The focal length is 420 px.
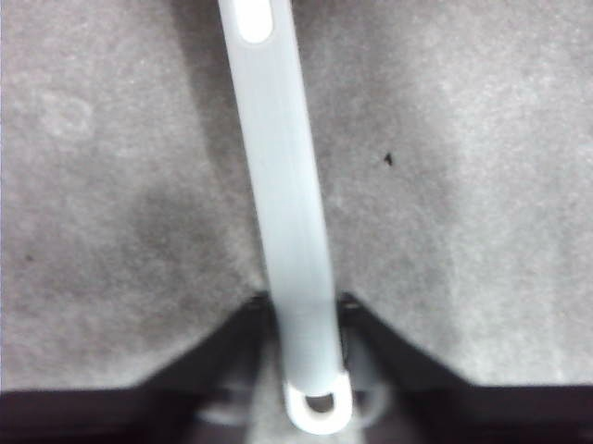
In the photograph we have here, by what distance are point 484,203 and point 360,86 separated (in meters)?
0.06

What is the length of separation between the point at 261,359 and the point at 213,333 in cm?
2.4

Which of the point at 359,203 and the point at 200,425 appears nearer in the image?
the point at 200,425

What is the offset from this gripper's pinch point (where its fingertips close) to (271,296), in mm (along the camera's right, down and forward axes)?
(-10, -4, -1)

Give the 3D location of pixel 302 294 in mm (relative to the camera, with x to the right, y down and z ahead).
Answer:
(0, 20, 118)

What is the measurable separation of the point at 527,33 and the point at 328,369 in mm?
123

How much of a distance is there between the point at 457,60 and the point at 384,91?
0.083 feet

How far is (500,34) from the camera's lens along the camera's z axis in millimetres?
136

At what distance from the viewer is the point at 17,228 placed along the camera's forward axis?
0.433 feet

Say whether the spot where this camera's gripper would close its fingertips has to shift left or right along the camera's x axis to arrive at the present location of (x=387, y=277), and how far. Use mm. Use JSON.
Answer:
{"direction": "right", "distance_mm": 27}

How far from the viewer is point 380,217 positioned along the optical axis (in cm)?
13.6

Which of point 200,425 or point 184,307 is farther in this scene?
point 184,307

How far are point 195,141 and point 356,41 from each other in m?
0.06

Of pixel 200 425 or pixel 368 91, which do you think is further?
pixel 368 91

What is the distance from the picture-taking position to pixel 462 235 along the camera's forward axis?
0.14 meters

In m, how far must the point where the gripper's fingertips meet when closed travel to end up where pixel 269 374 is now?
0.03

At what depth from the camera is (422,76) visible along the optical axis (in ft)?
0.44

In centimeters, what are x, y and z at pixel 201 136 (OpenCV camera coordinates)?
(-3.2, -2.7, 13.3)

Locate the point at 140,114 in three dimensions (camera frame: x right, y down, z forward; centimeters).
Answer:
(-5.1, -3.4, 13.2)

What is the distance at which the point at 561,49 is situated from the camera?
13.6 centimetres

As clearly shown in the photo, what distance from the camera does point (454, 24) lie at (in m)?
0.14

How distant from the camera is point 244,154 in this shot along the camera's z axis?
13.4cm

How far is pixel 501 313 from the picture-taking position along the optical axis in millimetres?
139

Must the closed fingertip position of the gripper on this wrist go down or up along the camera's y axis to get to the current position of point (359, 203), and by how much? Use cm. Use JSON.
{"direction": "up", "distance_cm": 3.3}

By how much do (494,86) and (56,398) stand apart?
0.14 m
